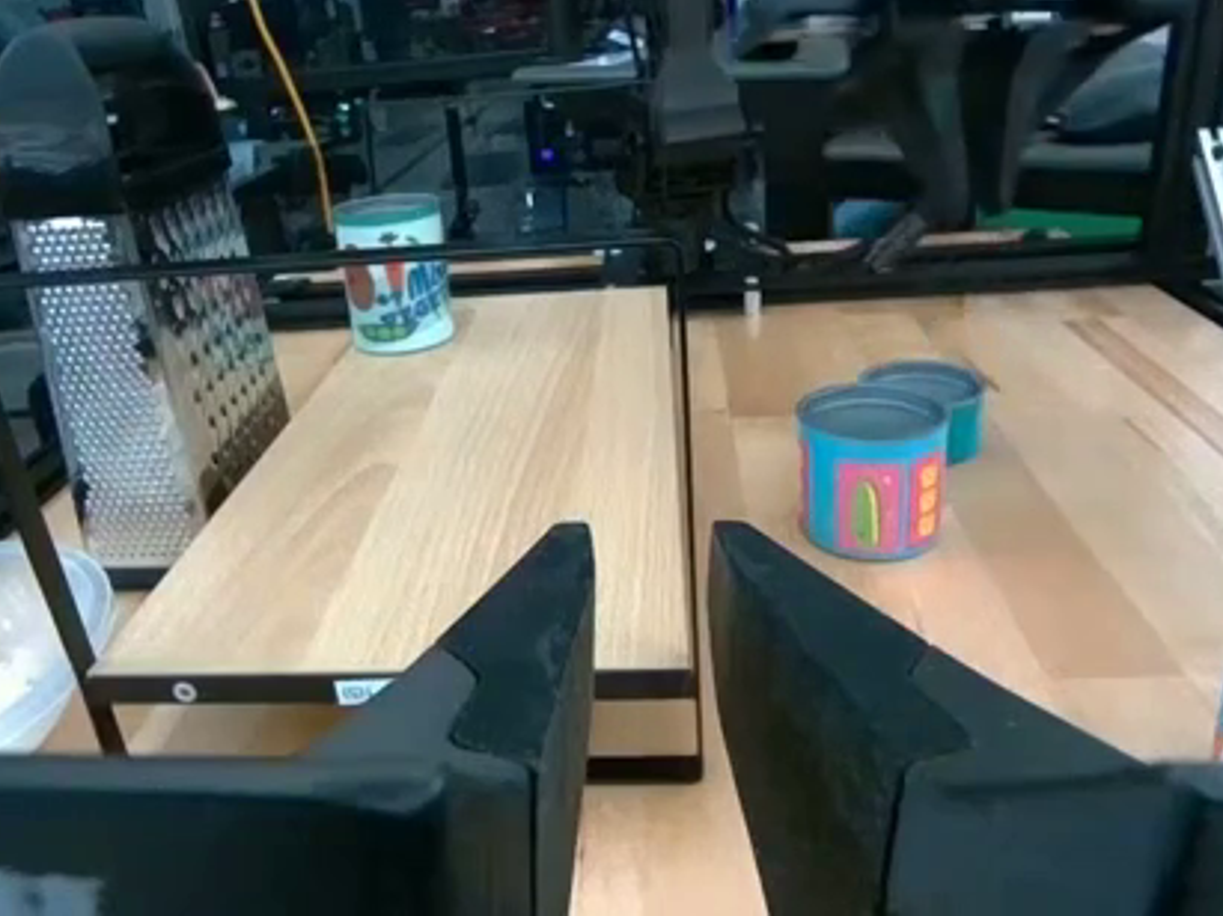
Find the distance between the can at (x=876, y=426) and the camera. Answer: 17.1 inches
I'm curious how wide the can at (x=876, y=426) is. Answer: 2.3 inches
